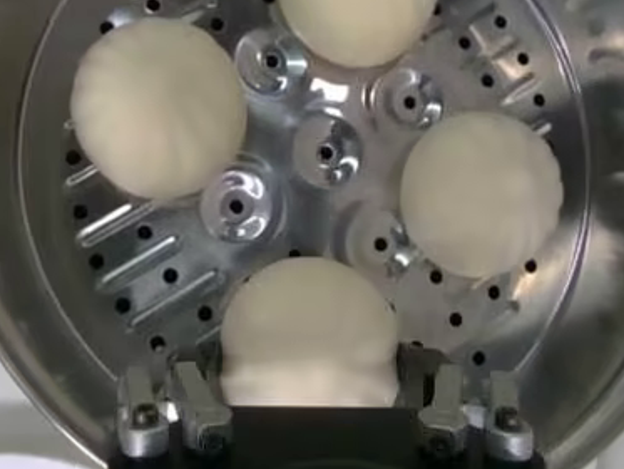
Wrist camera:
(1) how about the spot at (449, 453), is it farther than 97 millimeters from the camera
Return a boolean.
Solution: true
(2) What's the z-distance of the spot at (146, 118) from the camera? Tell me briefly.
Solution: Roughly 214 millimeters.
(3) what is distance of the spot at (566, 54) to the camera
Tell me briefly.
Solution: Depth: 280 millimeters.
(4) Determine whether the spot at (559, 243) is located at a distance greater than 100 millimeters from the camera. Return a boolean.
Solution: true
(5) Compute the norm of the vector from the spot at (566, 54) to the spot at (491, 191). Tell me briefly.
Solution: Approximately 97 millimeters.
(6) How far away from the viewer does the spot at (491, 191) sit? Tell me briefly.
Solution: Somewhere near 239 millimeters.
(7) Work out how far the spot at (332, 221) is from the camera's viewpoint. Tell me briefly.
Solution: Close to 263 millimeters.
(8) Determine the distance from the spot at (332, 221) to the spot at (559, 243). Tell me briefly.
Solution: Close to 116 millimeters.
